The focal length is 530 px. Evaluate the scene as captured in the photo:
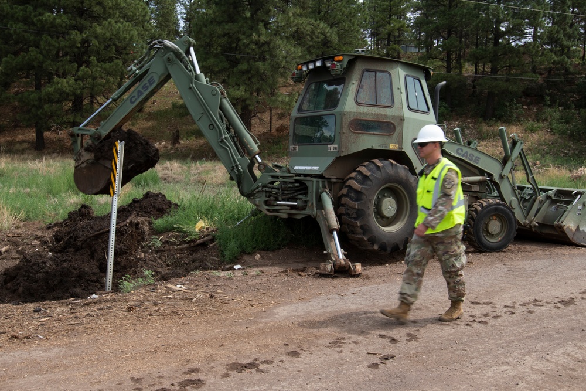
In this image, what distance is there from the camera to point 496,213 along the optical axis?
28.9 ft

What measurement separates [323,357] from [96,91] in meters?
23.1

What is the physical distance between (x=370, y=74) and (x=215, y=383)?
17.8 ft

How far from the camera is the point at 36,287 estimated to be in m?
7.51

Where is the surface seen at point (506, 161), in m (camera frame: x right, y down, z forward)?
(3.80, -0.61, 9.37)

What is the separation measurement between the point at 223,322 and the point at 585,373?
3.23 meters

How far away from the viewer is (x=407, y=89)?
820 cm

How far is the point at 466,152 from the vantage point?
29.5 feet

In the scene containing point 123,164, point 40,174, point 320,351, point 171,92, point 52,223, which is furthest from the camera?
point 171,92

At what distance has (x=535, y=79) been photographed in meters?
33.8

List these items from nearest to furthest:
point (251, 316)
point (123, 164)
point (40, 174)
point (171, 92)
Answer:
point (251, 316), point (123, 164), point (40, 174), point (171, 92)

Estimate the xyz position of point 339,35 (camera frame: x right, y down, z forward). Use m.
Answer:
(2.72, -9.33, 30.62)

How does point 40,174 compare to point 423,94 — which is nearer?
point 423,94

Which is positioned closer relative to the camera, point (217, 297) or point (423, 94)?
point (217, 297)

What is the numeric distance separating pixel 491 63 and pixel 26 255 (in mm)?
31451

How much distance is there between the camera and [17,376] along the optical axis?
405 centimetres

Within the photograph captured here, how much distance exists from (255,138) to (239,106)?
59.5 feet

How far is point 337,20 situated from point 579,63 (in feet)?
63.4

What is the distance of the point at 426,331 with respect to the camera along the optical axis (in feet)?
16.5

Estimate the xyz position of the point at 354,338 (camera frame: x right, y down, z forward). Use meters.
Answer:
(0.56, 1.31, 4.83)

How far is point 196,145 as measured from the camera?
31688mm

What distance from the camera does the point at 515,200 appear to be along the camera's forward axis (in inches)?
371

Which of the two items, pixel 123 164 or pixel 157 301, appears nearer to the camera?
pixel 157 301
